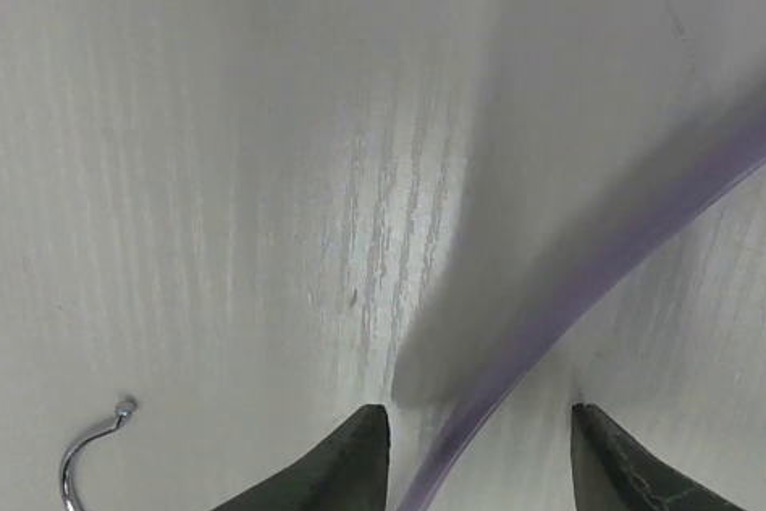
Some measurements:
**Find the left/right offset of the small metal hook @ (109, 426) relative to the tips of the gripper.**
About 93 millimeters to the left.

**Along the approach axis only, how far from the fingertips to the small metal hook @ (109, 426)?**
12 millimeters along the approach axis.

